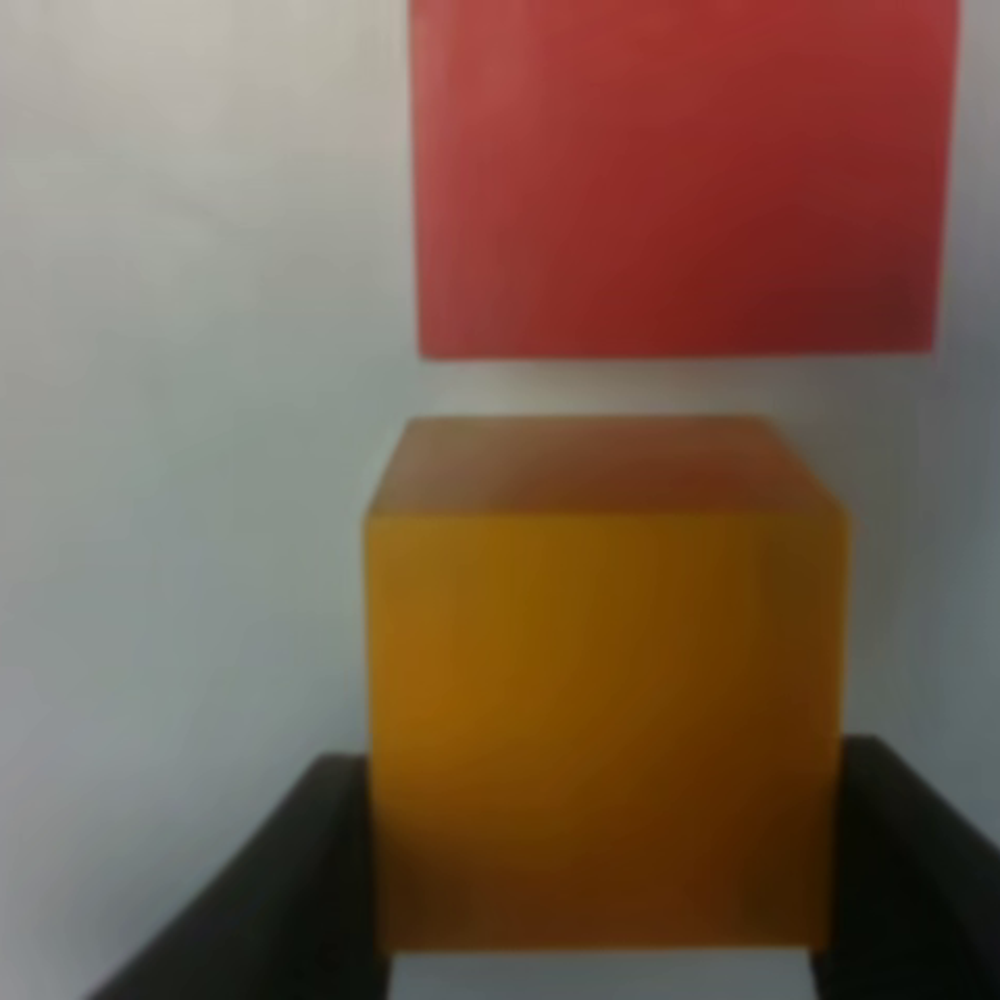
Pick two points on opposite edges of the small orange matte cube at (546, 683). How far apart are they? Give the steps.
Real size ~ 3.9 cm
Edge pixels: (372, 685), (841, 682)
Apparent size = sqrt((841 - 372)**2 + (685 - 682)**2) = 469 px
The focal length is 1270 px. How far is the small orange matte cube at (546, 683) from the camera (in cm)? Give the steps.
Depth = focal length * real size / apparent size = 1270 * 3.9 / 469 = 10.6 cm
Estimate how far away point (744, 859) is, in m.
0.108
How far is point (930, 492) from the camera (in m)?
0.139
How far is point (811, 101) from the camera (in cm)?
12.5
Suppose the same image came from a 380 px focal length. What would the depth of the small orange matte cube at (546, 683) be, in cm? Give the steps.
Depth = focal length * real size / apparent size = 380 * 3.9 / 469 = 3.2 cm
